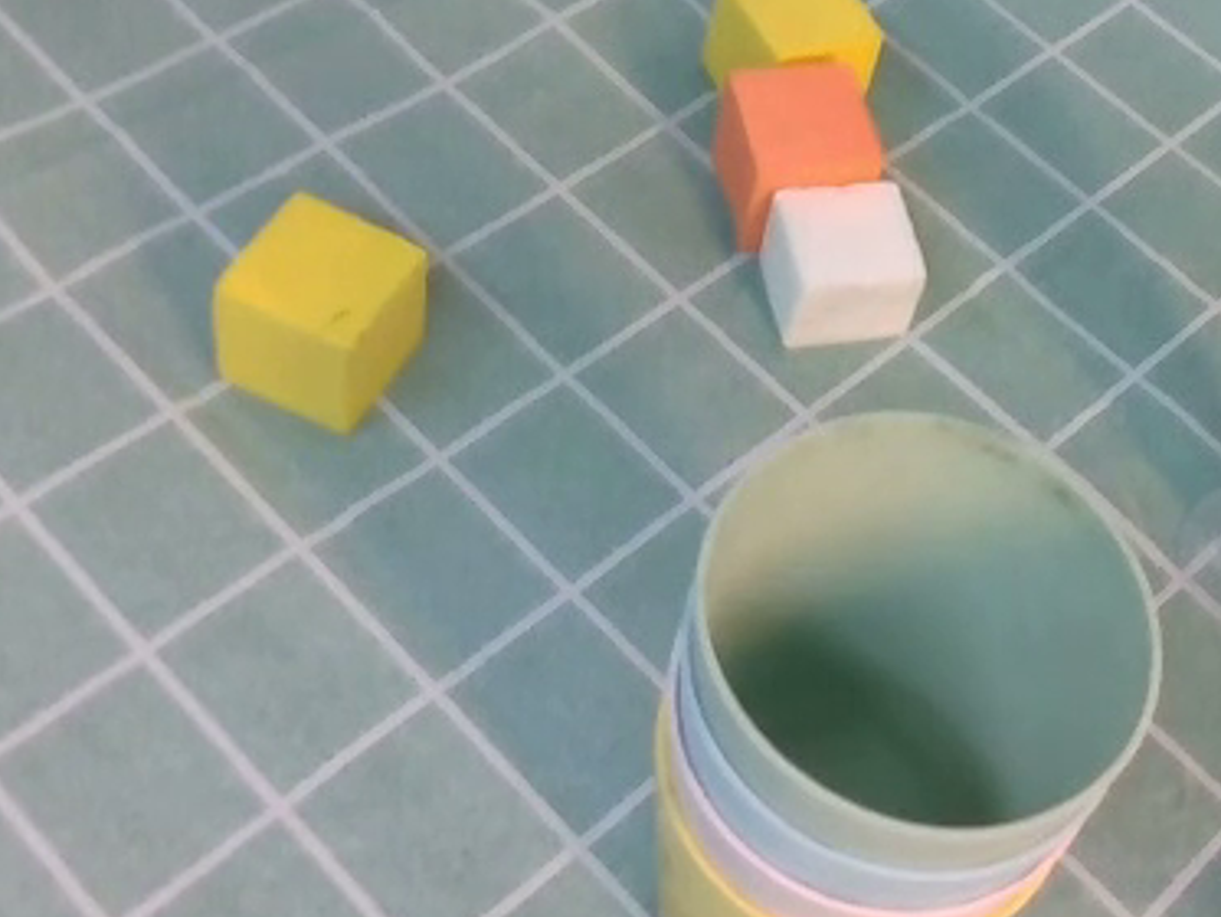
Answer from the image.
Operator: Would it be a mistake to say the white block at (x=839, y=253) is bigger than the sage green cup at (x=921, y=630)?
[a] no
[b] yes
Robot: [b]
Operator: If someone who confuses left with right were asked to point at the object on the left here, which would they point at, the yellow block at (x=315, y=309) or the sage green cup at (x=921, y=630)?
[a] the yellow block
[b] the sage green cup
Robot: [b]
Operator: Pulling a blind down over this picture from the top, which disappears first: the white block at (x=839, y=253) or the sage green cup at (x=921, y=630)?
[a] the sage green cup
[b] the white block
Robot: [b]
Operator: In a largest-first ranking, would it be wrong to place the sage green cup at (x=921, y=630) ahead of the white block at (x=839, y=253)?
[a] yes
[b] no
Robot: [b]
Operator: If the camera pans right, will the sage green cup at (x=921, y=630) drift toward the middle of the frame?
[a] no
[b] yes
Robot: [b]
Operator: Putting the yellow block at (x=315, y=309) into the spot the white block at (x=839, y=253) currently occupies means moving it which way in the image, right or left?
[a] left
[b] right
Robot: [b]
